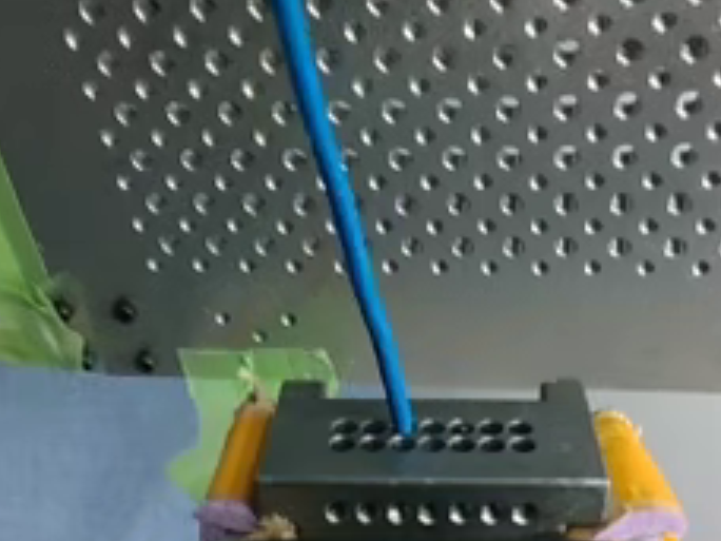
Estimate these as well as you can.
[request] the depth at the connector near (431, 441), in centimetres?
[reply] Approximately 11.6 cm.
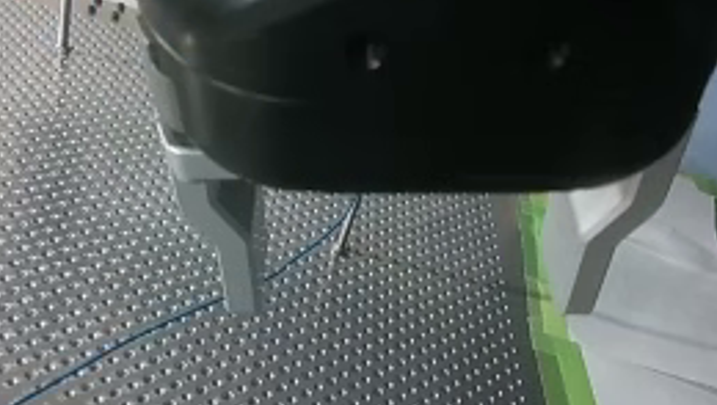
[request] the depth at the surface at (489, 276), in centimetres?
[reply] Approximately 85.4 cm.
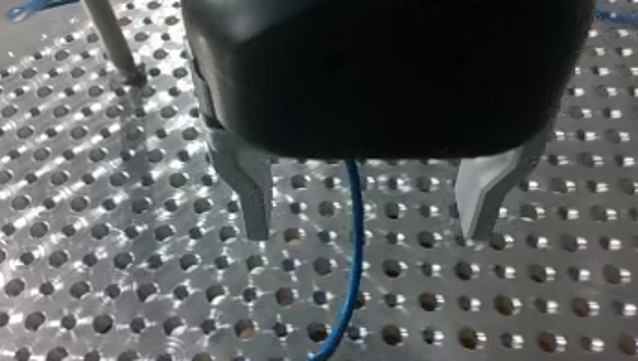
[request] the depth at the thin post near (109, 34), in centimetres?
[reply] Approximately 27.8 cm.
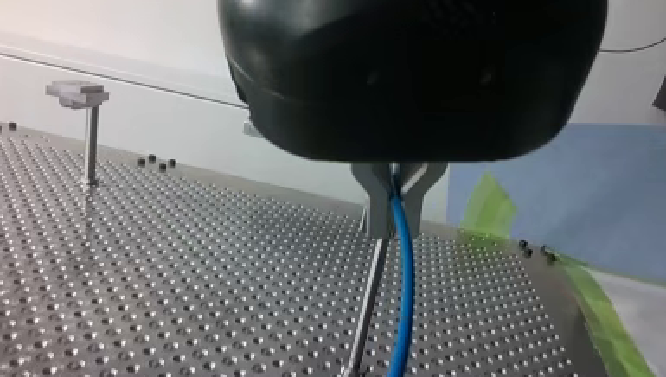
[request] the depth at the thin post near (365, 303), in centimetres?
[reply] Approximately 33.6 cm.
